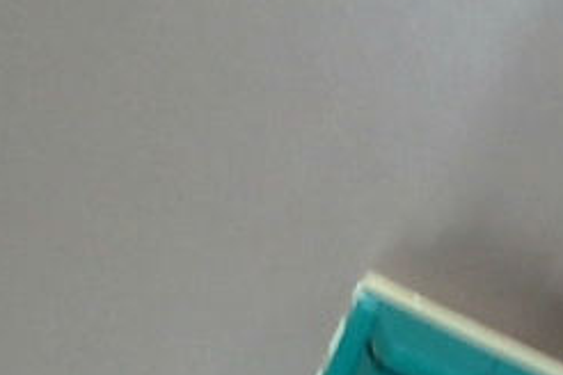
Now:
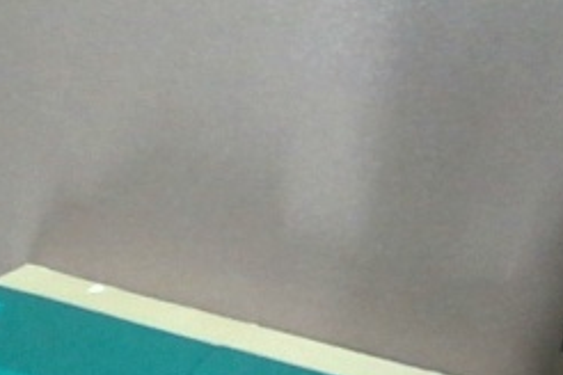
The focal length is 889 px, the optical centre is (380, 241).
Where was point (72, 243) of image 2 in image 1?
[406, 270]
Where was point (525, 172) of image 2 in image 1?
out of view
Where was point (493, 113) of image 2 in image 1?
out of view
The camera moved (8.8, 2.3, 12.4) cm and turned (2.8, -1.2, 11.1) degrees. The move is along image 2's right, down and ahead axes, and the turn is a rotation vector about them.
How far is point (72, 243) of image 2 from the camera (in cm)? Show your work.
Same point in image 1: (406, 270)
Lens distortion: small
Corrected for the turn = (406, 270) rotated by (-2.8, 1.2, -11.1) degrees = (434, 306)
Disparity in x = 434 − 72 = 362 px
Pixels from centre = 434 − 380 = 54 px
Depth = (focal length × move right − pixels from centre × move ahead) ÷ disparity = (889 × 8.8 − 54 × 12.4) ÷ 362 = (7823.2 − 669.6) ÷ 362 = 7153.6 ÷ 362 = 19.8 cm
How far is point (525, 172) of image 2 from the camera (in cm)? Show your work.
Same point in image 1: out of view, so can't triangulate
Depth by eye ≈ 17.2 cm
